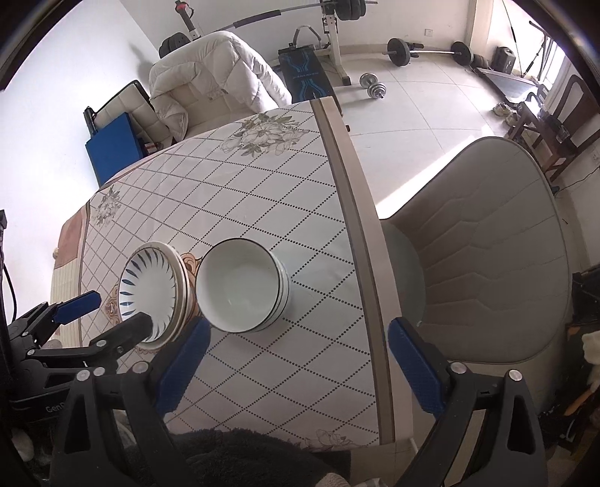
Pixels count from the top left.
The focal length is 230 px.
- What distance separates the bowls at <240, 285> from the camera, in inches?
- Around 11.5 inches.
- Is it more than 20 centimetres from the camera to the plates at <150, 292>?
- yes
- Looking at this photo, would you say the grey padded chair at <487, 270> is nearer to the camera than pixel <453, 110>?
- yes
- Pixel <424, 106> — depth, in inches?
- It's 43.9 inches away.
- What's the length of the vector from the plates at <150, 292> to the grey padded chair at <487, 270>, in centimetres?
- Around 57.7 centimetres.
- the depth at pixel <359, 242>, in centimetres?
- The depth is 32.1 centimetres.
